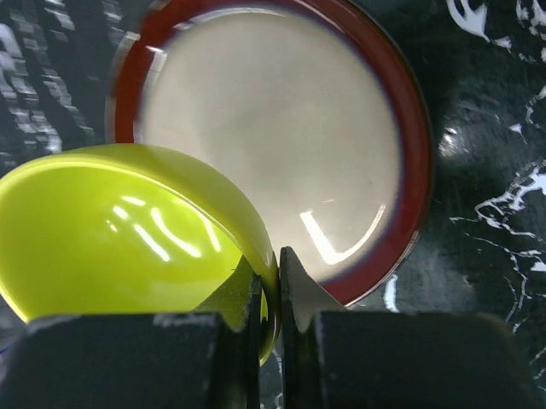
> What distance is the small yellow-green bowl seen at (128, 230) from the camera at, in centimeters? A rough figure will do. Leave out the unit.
16
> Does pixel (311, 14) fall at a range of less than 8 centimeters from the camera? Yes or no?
no
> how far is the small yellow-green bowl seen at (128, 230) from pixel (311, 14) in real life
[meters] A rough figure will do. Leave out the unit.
0.14
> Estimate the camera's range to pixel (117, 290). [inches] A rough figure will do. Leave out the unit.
6
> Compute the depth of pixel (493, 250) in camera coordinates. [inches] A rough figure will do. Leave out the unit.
7
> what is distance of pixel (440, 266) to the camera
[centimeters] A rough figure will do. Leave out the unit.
19
